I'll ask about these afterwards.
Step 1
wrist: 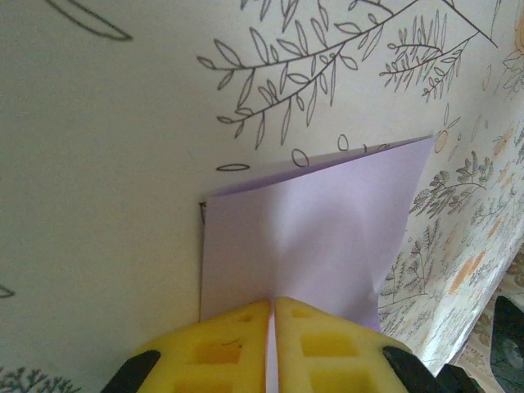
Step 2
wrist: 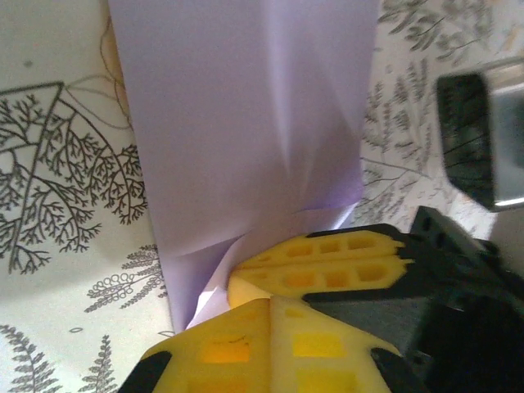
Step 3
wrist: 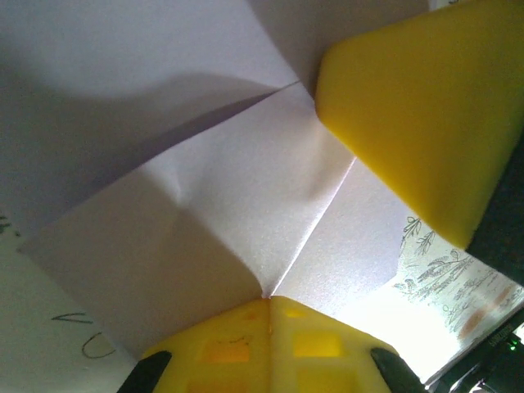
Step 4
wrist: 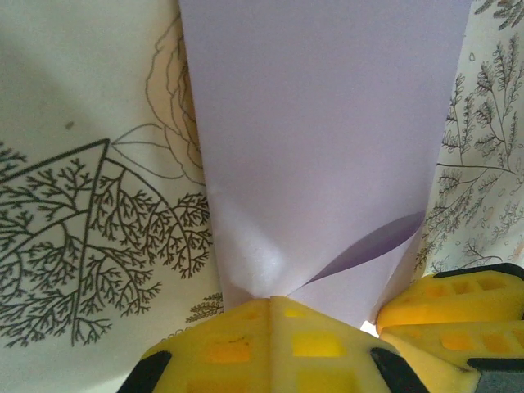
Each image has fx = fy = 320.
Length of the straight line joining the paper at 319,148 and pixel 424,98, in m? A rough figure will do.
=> Best guess: 0.05 m.
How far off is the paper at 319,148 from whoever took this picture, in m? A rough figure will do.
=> It's 0.09 m away.
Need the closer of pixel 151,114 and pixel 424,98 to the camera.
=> Pixel 151,114 sits closer.
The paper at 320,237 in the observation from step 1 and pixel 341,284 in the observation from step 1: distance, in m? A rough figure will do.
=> 0.03 m
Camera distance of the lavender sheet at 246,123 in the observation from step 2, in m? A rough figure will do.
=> 0.10 m from the camera.
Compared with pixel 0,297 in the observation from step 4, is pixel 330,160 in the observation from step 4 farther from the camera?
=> yes
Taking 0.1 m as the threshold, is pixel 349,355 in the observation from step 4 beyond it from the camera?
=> no
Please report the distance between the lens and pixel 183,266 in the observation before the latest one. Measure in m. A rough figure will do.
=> Estimated at 0.07 m.
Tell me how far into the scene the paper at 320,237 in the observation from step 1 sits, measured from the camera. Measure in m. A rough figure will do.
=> Maybe 0.10 m.
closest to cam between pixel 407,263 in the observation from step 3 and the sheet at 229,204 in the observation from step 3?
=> The closer one is the sheet at 229,204 in the observation from step 3.
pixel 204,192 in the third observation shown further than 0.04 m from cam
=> yes
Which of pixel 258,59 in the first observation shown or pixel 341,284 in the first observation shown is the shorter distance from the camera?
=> Should be pixel 258,59 in the first observation shown.
